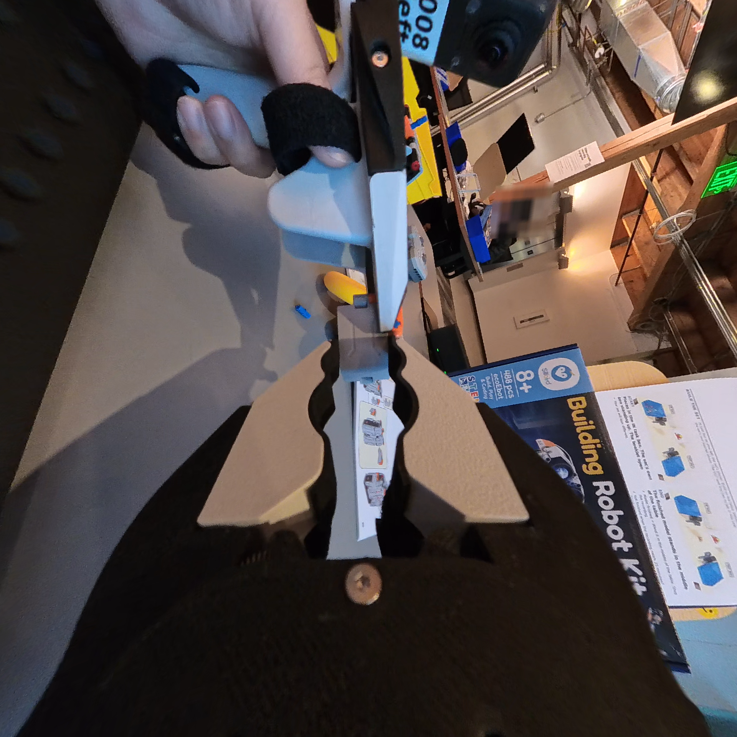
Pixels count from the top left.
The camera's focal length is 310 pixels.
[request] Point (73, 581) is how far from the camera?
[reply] 111 mm
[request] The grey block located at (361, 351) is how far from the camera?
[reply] 150 mm
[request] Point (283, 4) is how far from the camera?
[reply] 115 mm
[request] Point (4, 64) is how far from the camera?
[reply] 110 mm
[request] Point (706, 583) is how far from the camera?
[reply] 395 mm
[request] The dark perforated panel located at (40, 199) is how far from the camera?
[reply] 110 mm
